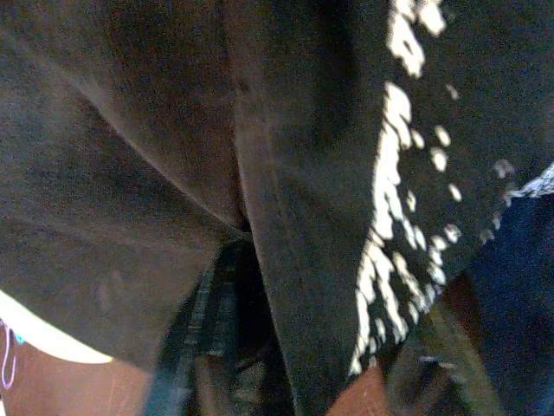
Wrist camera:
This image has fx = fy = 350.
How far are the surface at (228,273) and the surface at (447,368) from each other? ~47mm
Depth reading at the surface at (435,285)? ~70mm
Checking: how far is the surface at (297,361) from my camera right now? ~73mm
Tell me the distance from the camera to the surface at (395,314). ~71mm
